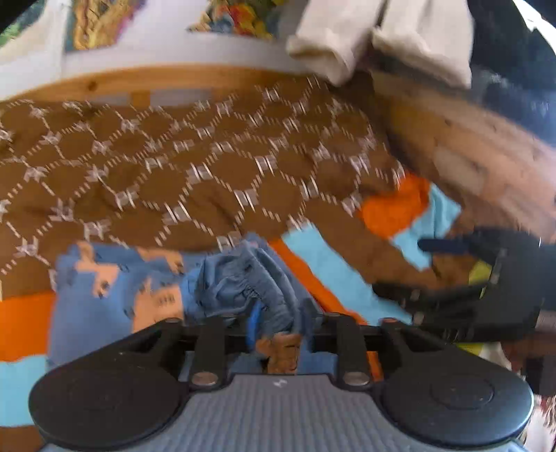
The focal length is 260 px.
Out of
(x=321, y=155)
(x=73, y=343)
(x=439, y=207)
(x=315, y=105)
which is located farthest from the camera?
(x=315, y=105)

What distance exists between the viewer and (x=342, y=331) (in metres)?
0.086

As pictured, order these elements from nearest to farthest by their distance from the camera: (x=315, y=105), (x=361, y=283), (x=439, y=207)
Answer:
(x=361, y=283), (x=439, y=207), (x=315, y=105)

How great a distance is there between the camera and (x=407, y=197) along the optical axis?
13.74 inches

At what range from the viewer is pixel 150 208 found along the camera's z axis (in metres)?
0.277

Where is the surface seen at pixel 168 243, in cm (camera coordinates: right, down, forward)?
(-12.1, 0.1, 25.8)

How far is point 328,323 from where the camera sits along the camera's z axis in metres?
0.095

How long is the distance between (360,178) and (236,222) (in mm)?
190

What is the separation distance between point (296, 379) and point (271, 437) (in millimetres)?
21

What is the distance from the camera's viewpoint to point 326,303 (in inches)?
9.08

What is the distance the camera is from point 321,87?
0.454 m

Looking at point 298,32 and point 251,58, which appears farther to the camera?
point 251,58

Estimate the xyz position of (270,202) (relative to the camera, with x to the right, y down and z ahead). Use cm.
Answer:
(-1.4, -5.1, 34.0)

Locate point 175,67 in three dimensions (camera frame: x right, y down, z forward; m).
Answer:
(-0.224, -0.367, 0.419)

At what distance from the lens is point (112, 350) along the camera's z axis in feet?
0.211

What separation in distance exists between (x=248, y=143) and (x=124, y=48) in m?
0.402

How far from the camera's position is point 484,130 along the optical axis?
37.7cm

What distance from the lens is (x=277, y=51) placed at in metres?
0.562

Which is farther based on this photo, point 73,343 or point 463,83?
point 463,83

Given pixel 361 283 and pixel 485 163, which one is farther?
pixel 485 163

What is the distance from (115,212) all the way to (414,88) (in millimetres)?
658

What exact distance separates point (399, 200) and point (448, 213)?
0.079 m

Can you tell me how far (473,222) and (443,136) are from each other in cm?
27.9
